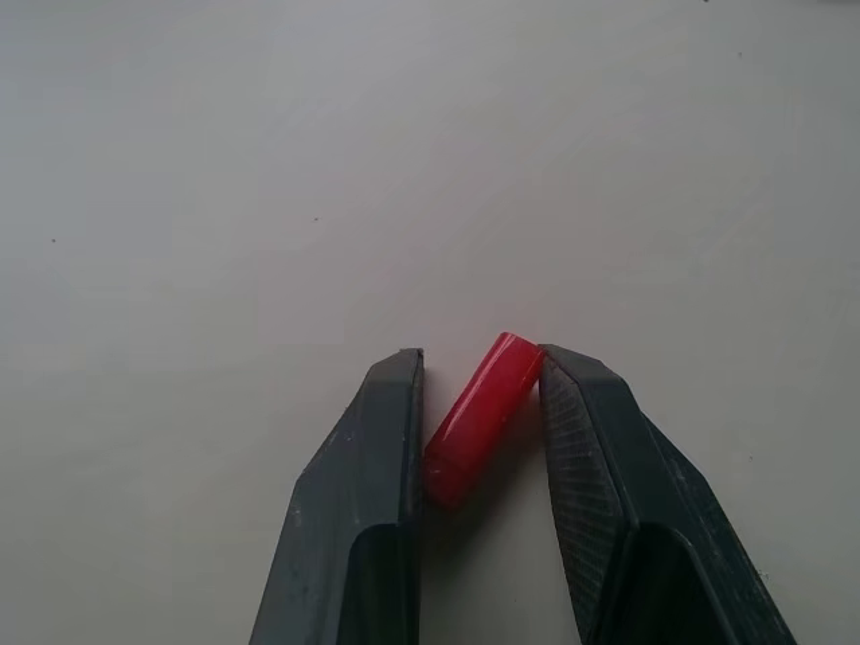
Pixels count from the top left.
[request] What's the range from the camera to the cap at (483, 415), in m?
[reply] About 0.089 m
